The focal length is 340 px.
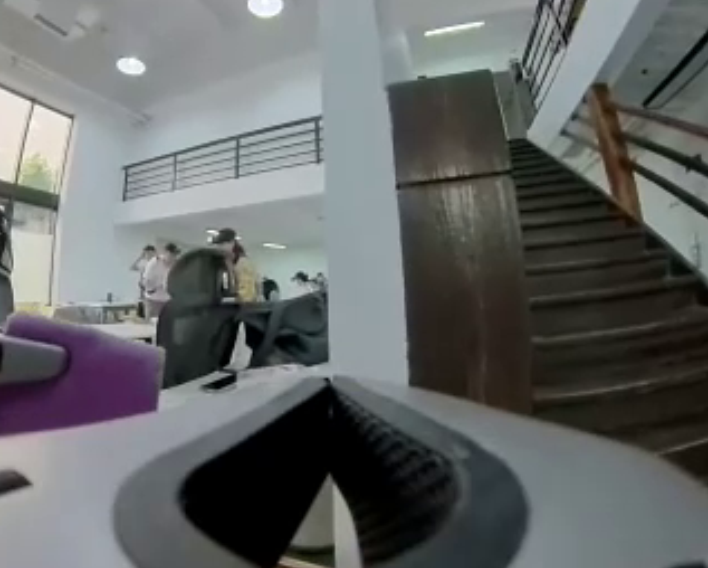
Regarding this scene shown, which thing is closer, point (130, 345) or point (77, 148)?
point (130, 345)

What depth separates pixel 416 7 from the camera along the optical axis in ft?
12.46

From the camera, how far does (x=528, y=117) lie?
3567 mm

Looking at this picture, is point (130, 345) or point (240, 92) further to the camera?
point (240, 92)

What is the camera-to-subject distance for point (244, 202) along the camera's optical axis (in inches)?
172.43

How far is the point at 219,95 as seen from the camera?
15.266 feet

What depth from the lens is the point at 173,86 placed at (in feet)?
15.33

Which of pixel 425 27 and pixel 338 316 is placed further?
pixel 425 27

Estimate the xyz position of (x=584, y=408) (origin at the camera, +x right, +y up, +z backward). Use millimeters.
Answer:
(712, -413, -963)

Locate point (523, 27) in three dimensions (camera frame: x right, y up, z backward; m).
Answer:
(2.583, 3.583, -3.758)

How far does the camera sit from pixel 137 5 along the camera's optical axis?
310.2 cm

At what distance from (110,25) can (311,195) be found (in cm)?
400.5

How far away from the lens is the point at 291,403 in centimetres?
9.7

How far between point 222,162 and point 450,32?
157.36 inches

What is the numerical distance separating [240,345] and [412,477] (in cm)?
114.3

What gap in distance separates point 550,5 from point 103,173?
21.803ft

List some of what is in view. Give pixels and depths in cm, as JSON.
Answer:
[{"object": "cloth", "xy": [65, 379], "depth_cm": 19.6}]

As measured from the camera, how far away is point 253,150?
4.43 m
